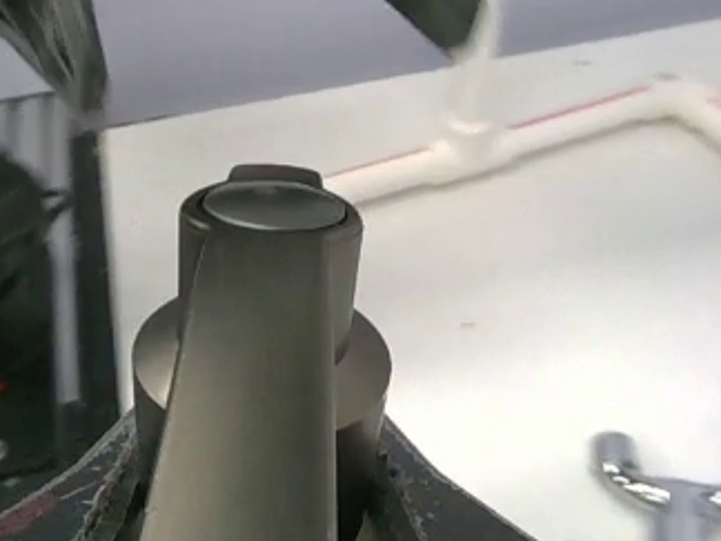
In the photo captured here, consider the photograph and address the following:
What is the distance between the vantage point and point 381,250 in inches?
23.93

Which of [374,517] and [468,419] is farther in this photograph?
[468,419]

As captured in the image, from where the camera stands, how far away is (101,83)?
0.479 feet

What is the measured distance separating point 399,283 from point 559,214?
132 mm

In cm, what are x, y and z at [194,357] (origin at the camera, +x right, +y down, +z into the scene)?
(-2.0, 1.0, 10.2)

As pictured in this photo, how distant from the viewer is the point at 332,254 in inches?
4.86

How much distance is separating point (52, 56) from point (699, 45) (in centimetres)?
74.1

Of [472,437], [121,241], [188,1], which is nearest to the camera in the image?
[472,437]

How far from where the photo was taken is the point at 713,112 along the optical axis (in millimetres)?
669

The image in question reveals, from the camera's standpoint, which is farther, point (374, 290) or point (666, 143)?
point (666, 143)

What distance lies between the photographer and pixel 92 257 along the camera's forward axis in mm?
613

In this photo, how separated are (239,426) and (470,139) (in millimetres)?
557

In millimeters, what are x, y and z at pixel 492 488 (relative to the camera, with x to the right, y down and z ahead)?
(70, 117, 471)

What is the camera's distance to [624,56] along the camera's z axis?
2.553ft

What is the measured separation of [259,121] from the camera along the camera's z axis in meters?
0.726

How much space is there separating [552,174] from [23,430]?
1.356ft

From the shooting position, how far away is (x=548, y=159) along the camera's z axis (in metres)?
0.677

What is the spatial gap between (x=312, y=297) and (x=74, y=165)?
0.630m

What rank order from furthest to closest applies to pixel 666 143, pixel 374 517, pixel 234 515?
pixel 666 143
pixel 374 517
pixel 234 515

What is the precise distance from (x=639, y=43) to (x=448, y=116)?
10.01 inches

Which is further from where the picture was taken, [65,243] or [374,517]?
[65,243]

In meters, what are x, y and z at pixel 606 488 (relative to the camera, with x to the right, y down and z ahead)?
(0.129, 0.115, 0.469)

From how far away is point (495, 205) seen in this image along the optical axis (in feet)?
2.093
